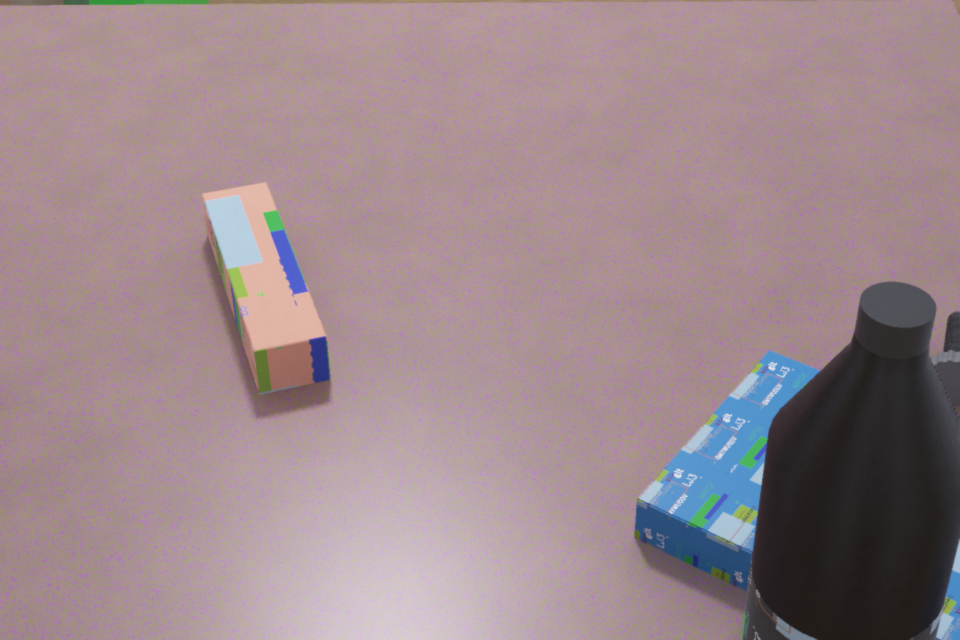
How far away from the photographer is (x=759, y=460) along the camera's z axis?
38.76 inches

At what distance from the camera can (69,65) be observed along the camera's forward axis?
1.437 m

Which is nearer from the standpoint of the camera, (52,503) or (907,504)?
(907,504)

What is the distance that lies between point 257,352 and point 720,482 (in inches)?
12.29

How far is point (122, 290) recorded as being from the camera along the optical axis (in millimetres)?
1179

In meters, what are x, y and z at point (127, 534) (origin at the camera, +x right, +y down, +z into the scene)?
(-0.213, 0.130, 0.988)

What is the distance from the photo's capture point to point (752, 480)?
3.186 ft

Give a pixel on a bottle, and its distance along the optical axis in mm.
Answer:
(861,489), 665 mm

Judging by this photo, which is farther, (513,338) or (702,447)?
(513,338)

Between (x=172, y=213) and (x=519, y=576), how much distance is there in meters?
0.459

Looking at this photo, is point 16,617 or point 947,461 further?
point 16,617

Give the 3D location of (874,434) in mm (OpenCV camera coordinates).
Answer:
(159, 46, 660)

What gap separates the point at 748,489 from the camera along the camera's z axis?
96.5 centimetres

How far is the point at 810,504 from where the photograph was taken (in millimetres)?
676

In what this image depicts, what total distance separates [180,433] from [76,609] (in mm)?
155

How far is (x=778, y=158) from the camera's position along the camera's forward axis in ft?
4.285

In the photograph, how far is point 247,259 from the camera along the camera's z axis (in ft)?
3.747

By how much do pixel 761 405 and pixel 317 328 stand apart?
0.963 feet
